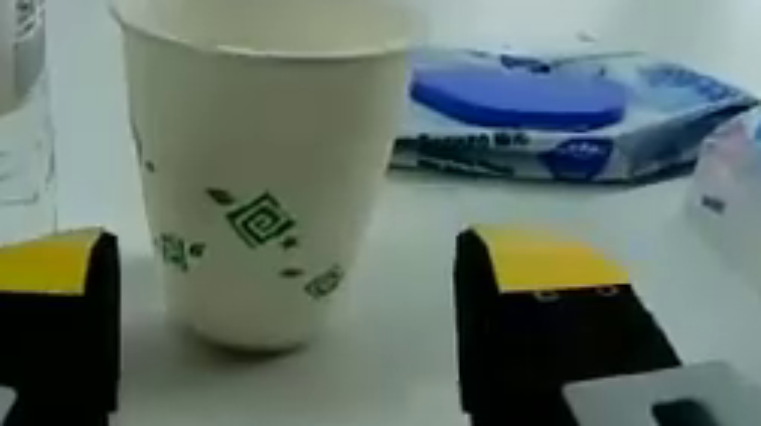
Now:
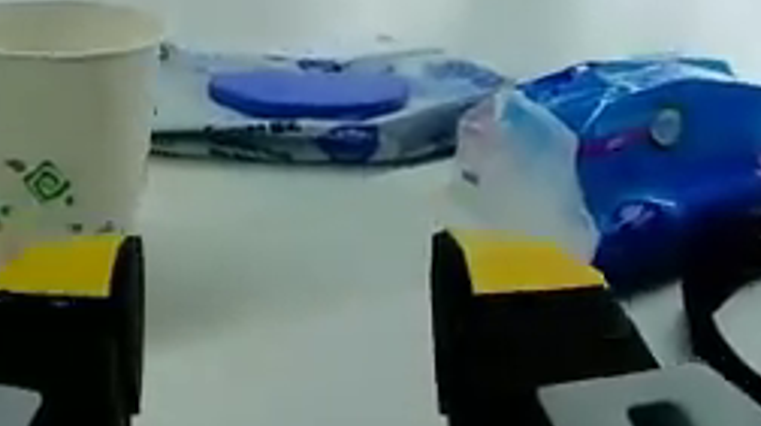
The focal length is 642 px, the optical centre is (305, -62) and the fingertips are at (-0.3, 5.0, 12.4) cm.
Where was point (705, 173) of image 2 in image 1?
out of view
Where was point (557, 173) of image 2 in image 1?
out of view
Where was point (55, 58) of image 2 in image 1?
[282, 59]
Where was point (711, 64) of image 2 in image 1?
out of view
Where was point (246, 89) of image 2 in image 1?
[453, 89]
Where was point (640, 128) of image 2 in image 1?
out of view
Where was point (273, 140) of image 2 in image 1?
[494, 153]
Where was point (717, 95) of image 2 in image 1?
out of view
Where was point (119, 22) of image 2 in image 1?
[342, 10]
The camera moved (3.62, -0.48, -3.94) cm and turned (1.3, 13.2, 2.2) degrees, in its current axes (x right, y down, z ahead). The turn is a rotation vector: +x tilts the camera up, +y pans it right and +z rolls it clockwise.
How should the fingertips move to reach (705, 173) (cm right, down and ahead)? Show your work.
Match in image 1: out of view, so can't triangulate
Estimated depth ≈ 19.7 cm
Right of the camera ≈ 15.2 cm
Down from the camera ≈ 8.9 cm
From the fingertips = (right, down, depth) − fingertips = (15.2, 8.9, 19.7) − (-0.3, 5.0, 12.4) = (15.5, 3.9, 7.3) cm
Is that point where the fingertips would close? no
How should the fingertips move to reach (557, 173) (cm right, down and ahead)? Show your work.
Match in image 1: out of view, so can't triangulate
Estimated depth ≈ 19.8 cm
Right of the camera ≈ 8.7 cm
Down from the camera ≈ 8.1 cm
From the fingertips = (right, down, depth) − fingertips = (8.7, 8.1, 19.8) − (-0.3, 5.0, 12.4) = (9.0, 3.1, 7.4) cm
Is that point where the fingertips would close? no
